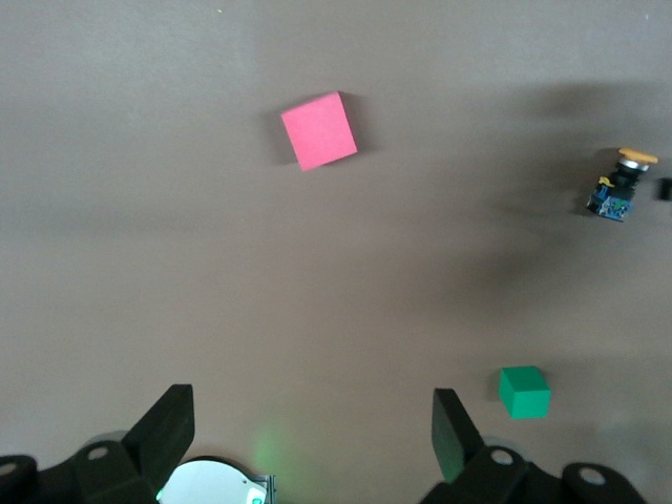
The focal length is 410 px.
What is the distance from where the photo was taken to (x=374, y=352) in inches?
22.65

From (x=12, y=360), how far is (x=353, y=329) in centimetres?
48.6

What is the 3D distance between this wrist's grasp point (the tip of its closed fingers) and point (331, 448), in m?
0.546

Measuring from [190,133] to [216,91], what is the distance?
55 mm

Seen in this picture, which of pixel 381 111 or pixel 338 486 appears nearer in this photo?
pixel 381 111

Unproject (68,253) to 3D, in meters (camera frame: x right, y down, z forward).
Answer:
(-0.340, -0.004, 0.507)

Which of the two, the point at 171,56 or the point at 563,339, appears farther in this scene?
the point at 563,339

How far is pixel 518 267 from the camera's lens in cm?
52.4

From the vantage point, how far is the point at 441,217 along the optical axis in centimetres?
49.5

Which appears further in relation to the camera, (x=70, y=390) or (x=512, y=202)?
(x=70, y=390)

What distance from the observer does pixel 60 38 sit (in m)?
0.411

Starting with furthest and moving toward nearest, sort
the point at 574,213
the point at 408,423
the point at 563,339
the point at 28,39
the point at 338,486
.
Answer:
1. the point at 338,486
2. the point at 408,423
3. the point at 563,339
4. the point at 574,213
5. the point at 28,39

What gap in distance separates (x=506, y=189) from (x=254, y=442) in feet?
1.729

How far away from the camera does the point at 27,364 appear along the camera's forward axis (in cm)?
57.6

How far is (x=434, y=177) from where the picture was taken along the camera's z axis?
475 mm

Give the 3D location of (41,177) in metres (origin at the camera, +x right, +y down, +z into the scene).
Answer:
(-0.346, -0.091, 0.468)

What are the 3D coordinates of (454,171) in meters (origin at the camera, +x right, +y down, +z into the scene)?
(0.134, -0.099, 0.473)

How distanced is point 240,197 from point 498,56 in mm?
321

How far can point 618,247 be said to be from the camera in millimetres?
515

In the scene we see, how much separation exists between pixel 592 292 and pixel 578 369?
0.128 metres

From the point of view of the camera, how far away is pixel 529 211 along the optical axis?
0.494 m

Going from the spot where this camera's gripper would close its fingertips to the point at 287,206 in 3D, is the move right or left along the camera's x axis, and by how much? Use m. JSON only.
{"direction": "left", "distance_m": 0.052}

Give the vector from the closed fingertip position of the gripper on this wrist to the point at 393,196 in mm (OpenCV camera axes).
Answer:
(74, -133, 320)

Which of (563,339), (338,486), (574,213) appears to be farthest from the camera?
(338,486)

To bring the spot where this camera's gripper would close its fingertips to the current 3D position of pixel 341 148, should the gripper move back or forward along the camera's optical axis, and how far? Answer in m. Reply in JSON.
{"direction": "forward", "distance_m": 0.238}

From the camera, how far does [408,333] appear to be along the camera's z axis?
1.846 ft

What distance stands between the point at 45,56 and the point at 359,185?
355mm
